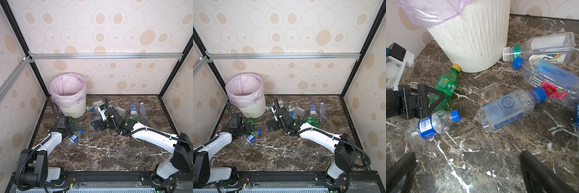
gap between jaw tips and the Fiji bottle near (551, 80)? I need it in metres. Digits only.
0.249
